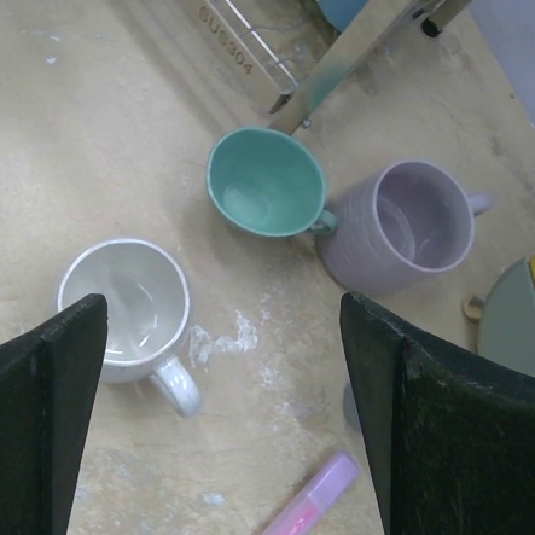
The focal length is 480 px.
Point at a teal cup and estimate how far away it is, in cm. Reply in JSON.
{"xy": [265, 181], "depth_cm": 40.4}
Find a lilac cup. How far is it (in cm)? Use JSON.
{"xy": [399, 224], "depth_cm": 43.9}
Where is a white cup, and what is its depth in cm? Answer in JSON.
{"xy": [127, 308], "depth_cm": 35.8}
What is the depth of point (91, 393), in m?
0.130
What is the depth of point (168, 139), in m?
0.409
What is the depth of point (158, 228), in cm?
38.8
